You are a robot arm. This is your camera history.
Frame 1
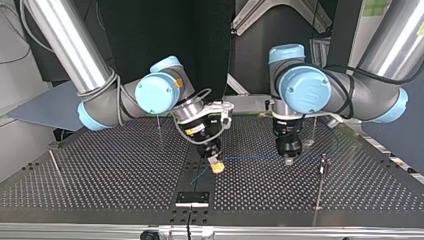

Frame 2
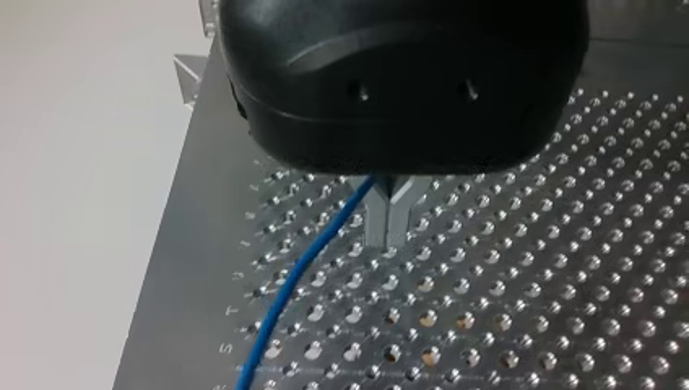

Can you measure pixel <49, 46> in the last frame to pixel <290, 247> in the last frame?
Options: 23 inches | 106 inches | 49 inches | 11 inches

11 inches

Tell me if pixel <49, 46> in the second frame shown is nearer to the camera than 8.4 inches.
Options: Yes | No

No

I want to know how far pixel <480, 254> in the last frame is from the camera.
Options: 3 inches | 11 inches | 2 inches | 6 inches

11 inches

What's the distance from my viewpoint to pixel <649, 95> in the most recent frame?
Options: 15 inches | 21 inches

15 inches

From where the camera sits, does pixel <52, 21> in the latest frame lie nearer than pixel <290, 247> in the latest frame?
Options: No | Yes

No

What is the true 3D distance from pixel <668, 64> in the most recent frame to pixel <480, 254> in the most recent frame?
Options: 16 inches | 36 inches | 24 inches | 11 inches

11 inches

